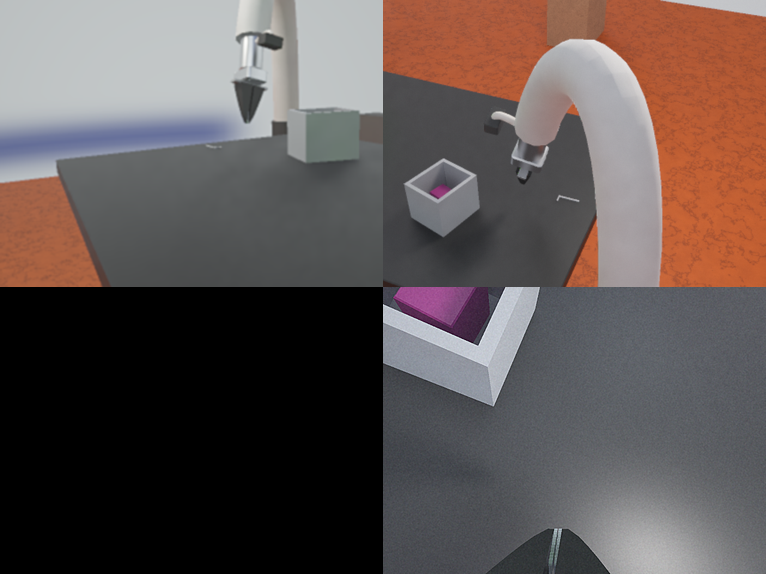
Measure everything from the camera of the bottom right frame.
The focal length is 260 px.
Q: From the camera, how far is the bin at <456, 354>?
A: Somewhere near 0.117 m.
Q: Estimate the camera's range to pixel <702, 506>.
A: 0.244 m, roughly.
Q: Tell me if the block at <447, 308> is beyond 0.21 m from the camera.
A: No.
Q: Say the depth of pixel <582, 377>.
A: 0.227 m.
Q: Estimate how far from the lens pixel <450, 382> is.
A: About 0.174 m.
